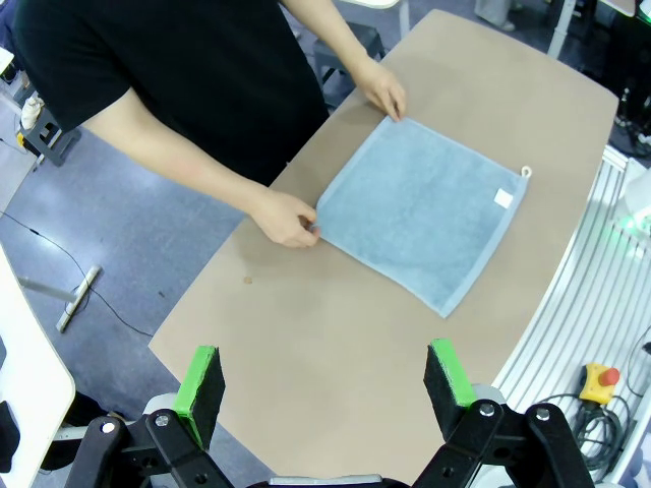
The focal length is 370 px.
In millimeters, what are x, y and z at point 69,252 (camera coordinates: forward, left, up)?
(2048, 1692, -11)

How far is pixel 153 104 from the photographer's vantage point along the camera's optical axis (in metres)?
0.583

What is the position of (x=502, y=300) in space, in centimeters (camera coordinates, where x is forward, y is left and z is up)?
(62.3, -33.0, -9.1)

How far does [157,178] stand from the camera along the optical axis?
2055 millimetres

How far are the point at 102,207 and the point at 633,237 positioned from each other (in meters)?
2.653

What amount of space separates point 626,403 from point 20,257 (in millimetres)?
3460

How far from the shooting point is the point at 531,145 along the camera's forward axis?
2.322 ft

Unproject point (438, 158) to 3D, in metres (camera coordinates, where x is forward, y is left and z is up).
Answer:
(0.739, -0.243, 0.197)

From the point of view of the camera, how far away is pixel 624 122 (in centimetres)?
157.8

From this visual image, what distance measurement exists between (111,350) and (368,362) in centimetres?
171.1

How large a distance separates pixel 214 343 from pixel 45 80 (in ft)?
1.878

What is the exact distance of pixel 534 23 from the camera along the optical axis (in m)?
2.015

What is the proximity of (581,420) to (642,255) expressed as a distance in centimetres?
45.5

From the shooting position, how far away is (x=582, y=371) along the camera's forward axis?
0.660 m

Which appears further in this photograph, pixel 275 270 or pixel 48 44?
pixel 275 270

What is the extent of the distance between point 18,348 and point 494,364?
1.260m

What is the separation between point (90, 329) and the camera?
1823mm

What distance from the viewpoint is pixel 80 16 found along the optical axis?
1.206ft

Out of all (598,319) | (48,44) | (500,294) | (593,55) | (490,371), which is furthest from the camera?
(593,55)

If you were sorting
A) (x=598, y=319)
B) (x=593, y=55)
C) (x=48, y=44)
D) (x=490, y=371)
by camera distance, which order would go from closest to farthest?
(x=48, y=44), (x=490, y=371), (x=598, y=319), (x=593, y=55)

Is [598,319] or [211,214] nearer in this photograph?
[598,319]

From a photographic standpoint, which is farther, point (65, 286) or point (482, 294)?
point (65, 286)

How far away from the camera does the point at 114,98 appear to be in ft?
1.563
